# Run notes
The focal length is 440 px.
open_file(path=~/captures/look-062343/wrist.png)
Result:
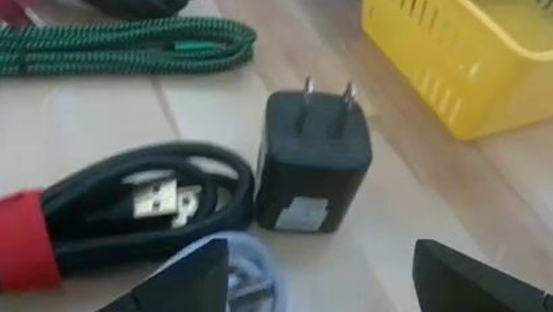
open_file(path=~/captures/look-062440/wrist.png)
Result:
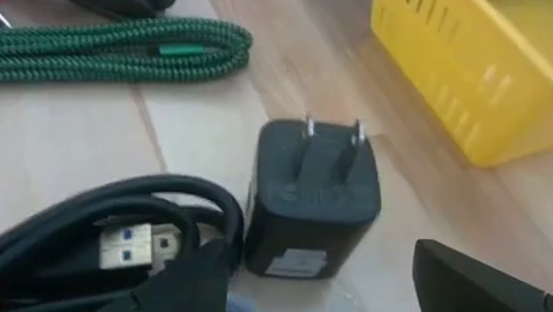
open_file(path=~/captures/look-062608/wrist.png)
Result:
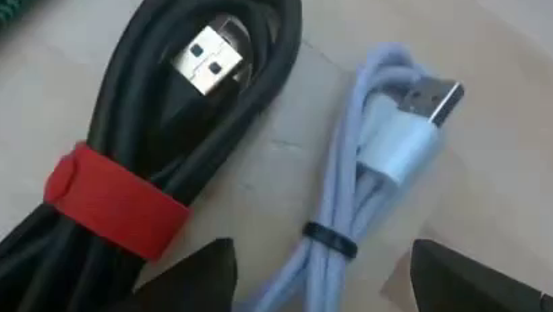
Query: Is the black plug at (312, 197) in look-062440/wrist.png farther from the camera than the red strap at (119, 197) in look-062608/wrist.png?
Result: yes
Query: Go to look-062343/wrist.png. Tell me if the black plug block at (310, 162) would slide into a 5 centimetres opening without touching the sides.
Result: yes
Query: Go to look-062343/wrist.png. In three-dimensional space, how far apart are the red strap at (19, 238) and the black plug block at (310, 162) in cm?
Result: 8.3 centimetres
